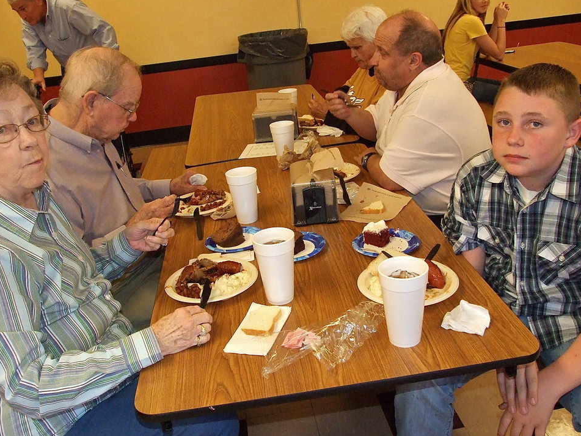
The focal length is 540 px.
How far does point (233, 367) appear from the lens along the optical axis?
1211 millimetres

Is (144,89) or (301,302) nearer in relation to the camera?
(301,302)

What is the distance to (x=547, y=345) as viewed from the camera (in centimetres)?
159

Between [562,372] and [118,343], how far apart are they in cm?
114

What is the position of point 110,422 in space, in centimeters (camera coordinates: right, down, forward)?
(-47, 53, 142)

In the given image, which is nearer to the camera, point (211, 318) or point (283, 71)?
point (211, 318)

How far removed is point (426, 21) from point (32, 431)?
2.16m

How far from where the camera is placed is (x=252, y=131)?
3.30 metres

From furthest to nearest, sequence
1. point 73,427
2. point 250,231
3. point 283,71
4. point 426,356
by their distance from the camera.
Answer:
point 283,71 > point 250,231 > point 73,427 > point 426,356

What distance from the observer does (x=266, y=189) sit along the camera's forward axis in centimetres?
230

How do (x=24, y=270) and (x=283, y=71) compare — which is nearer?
(x=24, y=270)

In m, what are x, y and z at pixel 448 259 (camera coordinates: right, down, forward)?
(0.46, 0.12, 1.55)

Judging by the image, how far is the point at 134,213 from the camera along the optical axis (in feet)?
7.88

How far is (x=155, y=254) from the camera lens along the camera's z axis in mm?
2423

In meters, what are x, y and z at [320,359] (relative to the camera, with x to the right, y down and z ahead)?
(0.07, 0.31, 1.20)

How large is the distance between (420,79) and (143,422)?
1.80m

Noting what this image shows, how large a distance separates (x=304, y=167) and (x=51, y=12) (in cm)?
406

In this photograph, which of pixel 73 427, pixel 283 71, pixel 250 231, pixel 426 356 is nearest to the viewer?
pixel 426 356

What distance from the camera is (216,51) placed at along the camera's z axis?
21.0ft

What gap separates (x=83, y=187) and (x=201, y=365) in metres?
1.18

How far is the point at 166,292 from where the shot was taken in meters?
1.54

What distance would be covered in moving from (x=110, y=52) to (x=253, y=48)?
12.9ft

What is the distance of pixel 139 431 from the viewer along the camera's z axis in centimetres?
142
